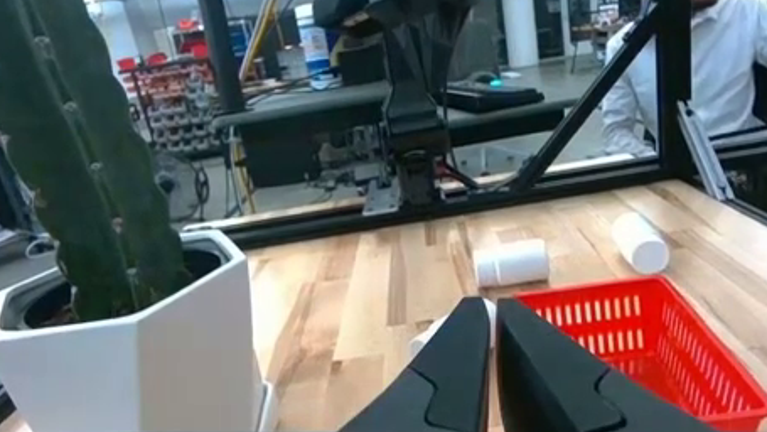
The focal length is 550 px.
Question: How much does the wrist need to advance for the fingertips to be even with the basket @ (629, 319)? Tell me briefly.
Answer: Something like 25.6 centimetres.

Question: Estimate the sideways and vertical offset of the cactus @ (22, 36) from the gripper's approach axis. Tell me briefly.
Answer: Move 20.9 centimetres left and 5.3 centimetres up.

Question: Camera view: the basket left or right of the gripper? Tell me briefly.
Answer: Right, I think.

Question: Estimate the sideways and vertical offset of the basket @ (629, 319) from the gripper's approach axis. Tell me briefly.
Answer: Go 12.7 centimetres right and 14.5 centimetres down.

